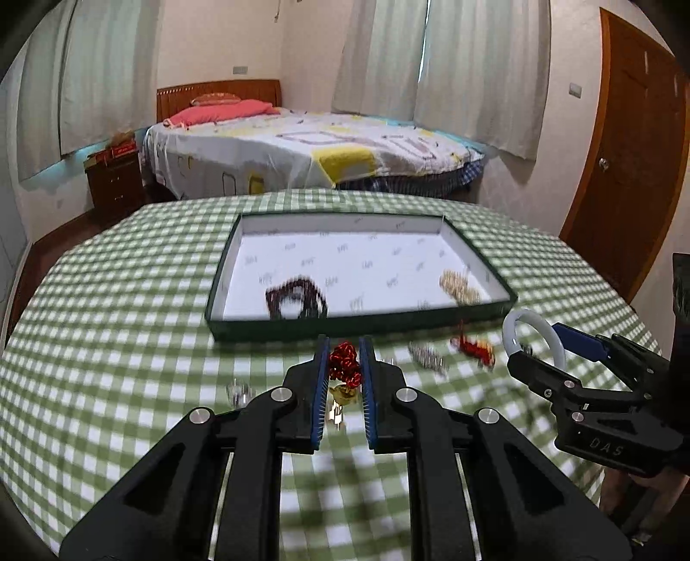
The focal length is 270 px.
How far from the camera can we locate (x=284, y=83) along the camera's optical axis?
88.75 inches

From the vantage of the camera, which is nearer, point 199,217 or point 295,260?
point 295,260

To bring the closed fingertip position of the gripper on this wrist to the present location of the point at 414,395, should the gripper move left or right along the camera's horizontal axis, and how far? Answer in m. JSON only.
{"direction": "right", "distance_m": 0.021}

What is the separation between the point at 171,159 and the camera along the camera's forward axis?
1.167m

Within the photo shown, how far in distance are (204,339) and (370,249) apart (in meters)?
0.246

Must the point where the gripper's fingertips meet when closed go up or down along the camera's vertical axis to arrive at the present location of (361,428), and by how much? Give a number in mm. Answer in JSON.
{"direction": "down", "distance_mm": 78}

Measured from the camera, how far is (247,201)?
0.470 metres

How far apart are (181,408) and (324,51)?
9.060ft

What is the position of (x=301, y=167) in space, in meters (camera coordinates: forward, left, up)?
(0.589, 0.103, 0.265)

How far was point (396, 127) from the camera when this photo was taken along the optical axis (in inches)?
58.80

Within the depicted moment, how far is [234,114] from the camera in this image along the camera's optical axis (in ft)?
5.417

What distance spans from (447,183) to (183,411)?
1.393m

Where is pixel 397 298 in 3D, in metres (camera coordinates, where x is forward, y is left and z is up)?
(0.296, -0.060, -0.023)

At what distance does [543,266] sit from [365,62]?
2055 millimetres

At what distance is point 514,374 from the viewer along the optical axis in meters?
0.138

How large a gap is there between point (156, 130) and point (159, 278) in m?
1.925

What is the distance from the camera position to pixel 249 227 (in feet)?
1.235

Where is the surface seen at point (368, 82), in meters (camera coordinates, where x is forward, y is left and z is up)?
(1.638, -0.182, 1.512)

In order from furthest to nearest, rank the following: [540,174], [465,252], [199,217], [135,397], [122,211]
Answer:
[122,211], [540,174], [199,217], [465,252], [135,397]

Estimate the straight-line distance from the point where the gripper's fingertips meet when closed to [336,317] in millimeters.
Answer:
97

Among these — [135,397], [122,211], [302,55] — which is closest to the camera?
[135,397]

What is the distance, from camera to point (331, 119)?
1.535 meters

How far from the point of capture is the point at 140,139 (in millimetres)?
1459

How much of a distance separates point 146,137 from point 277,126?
143.7 cm

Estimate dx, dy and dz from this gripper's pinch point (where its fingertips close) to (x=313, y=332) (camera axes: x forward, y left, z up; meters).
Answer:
(0.107, 0.028, -0.014)

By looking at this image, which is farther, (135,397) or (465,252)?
(465,252)

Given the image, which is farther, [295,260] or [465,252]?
[465,252]
